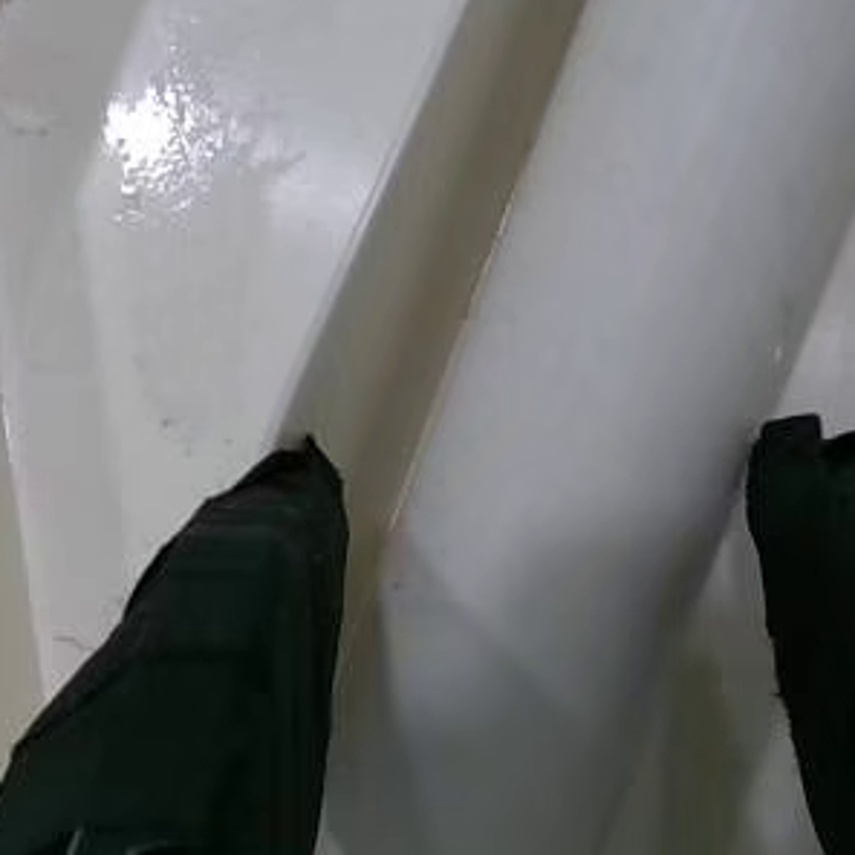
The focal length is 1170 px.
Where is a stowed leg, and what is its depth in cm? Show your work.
Pixel: (677, 252)
Edges: (482, 285), (772, 400)
Size in pixels = √((772 − 482)² + (400 − 285)²) = 312 px
Real size ≈ 2.8 cm
Distance from the camera = focal length × real size / size in pixels = 1170 × 2.8 / 312 = 10.5 cm
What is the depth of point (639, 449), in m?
0.10
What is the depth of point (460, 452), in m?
0.10
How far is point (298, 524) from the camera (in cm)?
8.7
